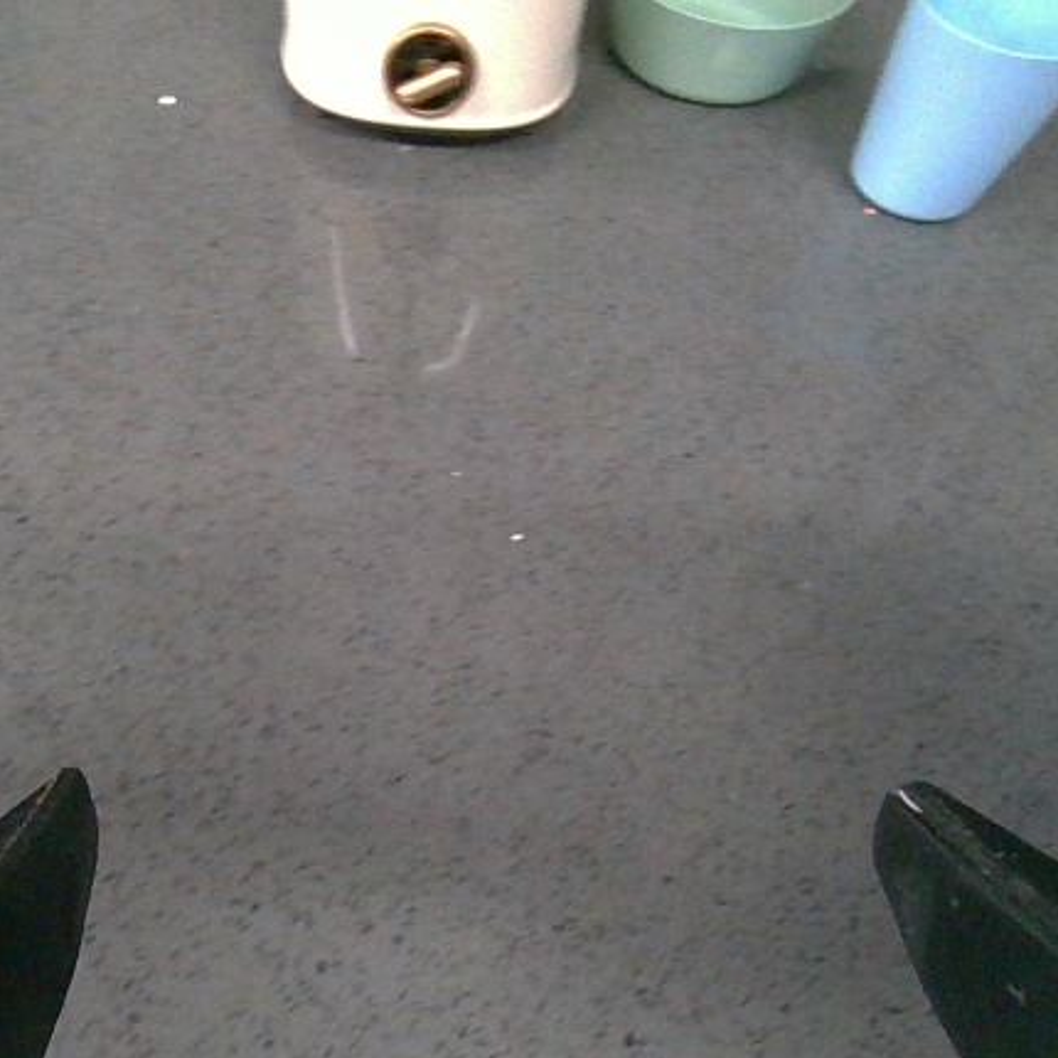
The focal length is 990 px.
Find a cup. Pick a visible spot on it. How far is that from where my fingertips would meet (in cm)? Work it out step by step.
Where the fingertips would meet: at (476, 811), depth ~ 10.2 cm
Cup: at (712, 50), depth ~ 45.0 cm
Ahead = object depth - fingertip depth = 45.0 - 10.2 = 34.8 cm
Right of the fingertips ~ 14.0 cm
Down from the fingertips ~ -27.7 cm
Total distance = sqrt(ahead**2 + right**2 + down**2) = sqrt(34.8**2 + 14.0**2 + (-27.7)**2) = 46.6 cm
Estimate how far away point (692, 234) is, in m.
0.429
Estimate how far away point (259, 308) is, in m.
0.390
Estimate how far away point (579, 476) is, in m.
0.355
